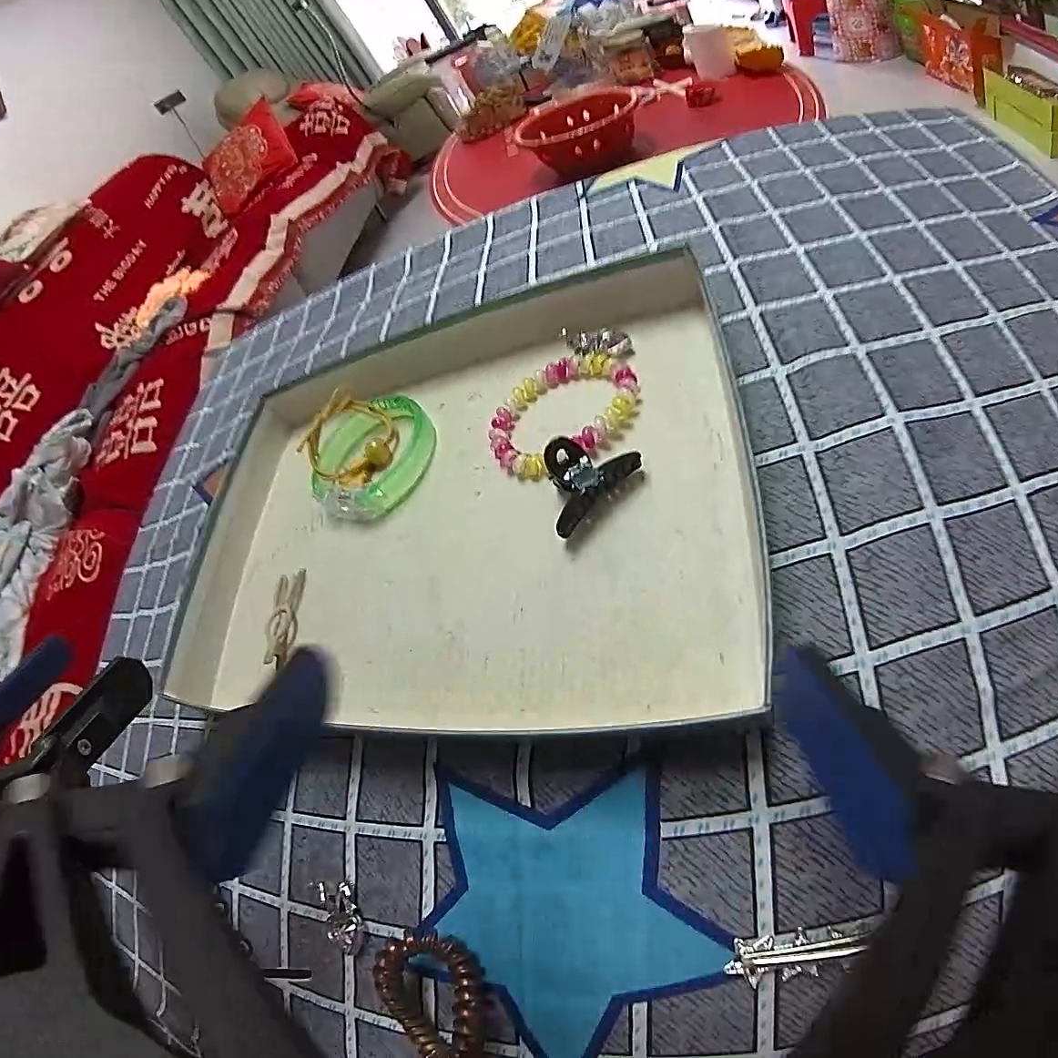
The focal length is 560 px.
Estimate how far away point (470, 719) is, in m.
0.19
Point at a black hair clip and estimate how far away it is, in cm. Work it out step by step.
Location: (580, 480)
Edge pixels: (549, 442), (603, 499)
Size in pixels = √((603 - 549)² + (499 - 442)²) = 79 px
Actual size ≈ 3.0 cm
Depth = focal length × actual size / size in pixels = 560 × 3.0 / 79 = 21.3 cm
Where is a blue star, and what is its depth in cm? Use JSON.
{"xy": [570, 924], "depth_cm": 14.2}
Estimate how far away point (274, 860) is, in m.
0.19
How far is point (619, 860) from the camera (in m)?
0.15
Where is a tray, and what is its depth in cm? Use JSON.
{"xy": [454, 615], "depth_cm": 22.1}
